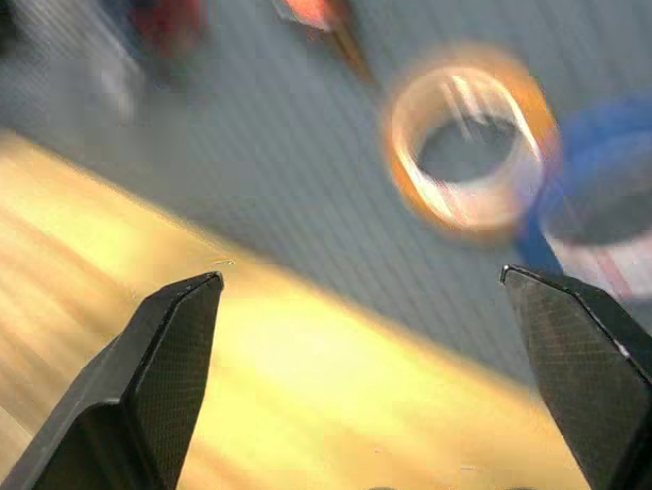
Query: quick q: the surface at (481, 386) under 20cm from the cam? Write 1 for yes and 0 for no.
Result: 0
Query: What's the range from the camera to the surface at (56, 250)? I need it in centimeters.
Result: 43.6cm
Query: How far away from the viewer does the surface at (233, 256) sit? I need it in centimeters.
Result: 44.0cm
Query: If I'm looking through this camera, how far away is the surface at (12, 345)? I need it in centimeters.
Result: 34.7cm
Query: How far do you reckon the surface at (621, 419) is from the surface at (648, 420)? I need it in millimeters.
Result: 6mm
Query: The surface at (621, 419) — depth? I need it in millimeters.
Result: 67mm
